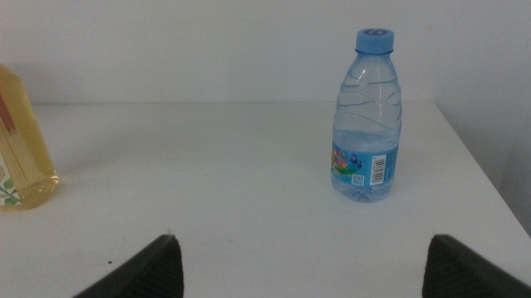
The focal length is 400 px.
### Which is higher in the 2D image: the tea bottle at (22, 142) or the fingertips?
The tea bottle at (22, 142).

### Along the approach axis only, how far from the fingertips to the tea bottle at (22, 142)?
27.2 centimeters.

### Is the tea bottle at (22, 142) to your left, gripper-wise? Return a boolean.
True

